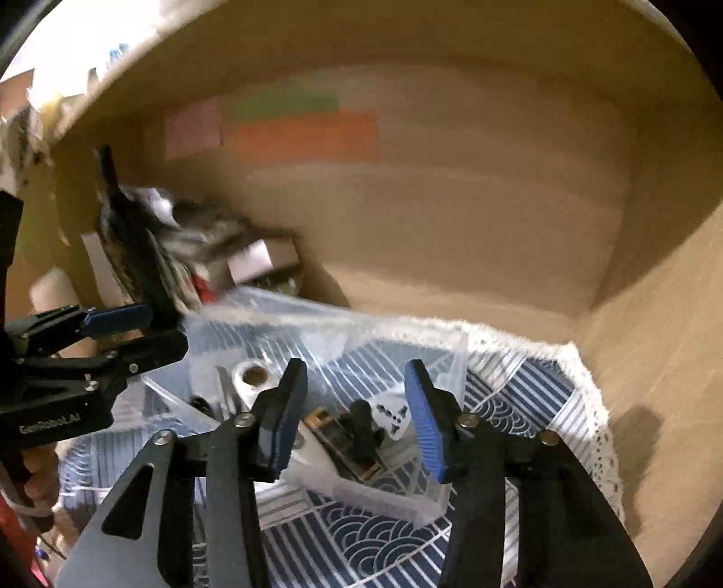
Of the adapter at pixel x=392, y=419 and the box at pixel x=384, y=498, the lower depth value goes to the box.
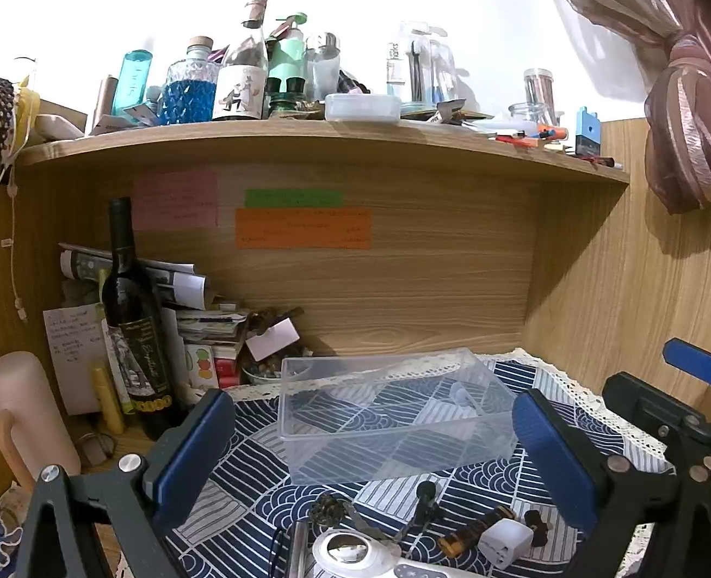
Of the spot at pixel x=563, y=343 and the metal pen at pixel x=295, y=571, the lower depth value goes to the metal pen at pixel x=295, y=571.
